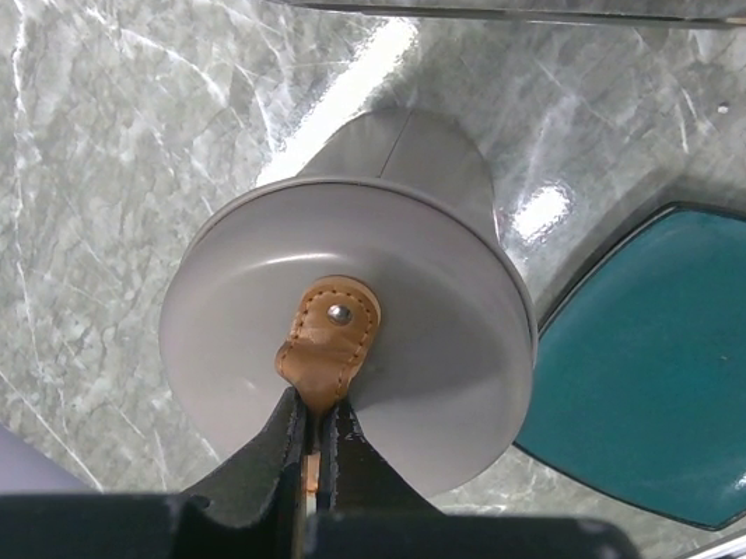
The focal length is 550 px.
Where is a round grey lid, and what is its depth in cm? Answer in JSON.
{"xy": [441, 387], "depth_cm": 14.0}
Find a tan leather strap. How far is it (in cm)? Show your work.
Position in the image: (321, 359)
Opposite edges: (301, 398), (355, 280)
Size in pixels = sqrt((355 - 301)^2 + (398 - 280)^2) = 130 px
True size ≈ 3.0 cm
Depth = focal length * true size / size in pixels = 550 * 3.0 / 130 = 12.7 cm
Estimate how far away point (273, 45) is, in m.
0.279
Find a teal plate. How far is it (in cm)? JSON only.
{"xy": [662, 405], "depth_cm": 32.5}
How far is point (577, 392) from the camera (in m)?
0.328
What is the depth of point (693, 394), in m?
0.319
